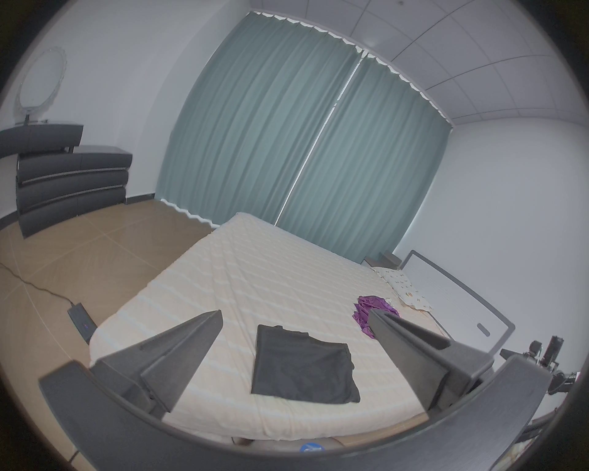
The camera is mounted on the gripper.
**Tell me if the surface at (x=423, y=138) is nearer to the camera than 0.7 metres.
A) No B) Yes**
A)

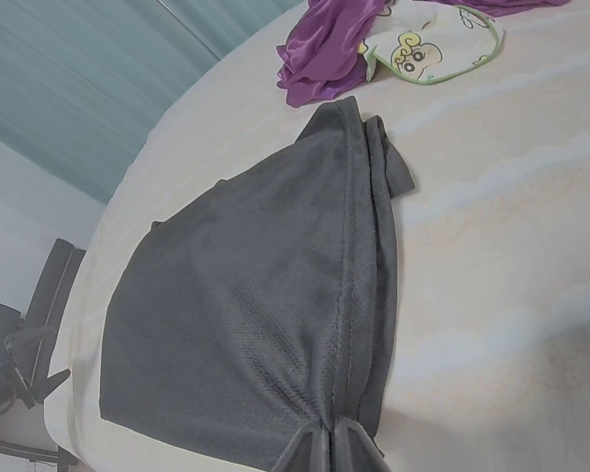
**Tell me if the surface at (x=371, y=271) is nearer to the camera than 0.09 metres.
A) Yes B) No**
B)

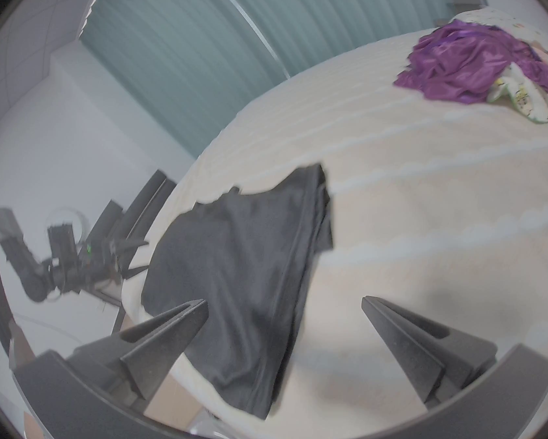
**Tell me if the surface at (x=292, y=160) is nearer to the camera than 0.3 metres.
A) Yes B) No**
A)

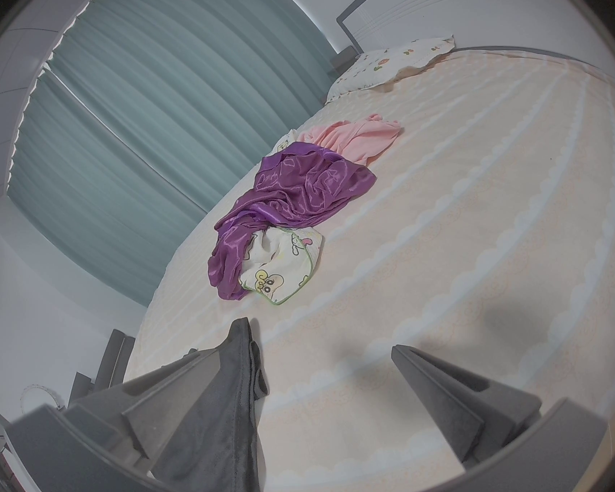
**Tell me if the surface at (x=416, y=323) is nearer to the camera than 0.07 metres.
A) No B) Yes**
A)

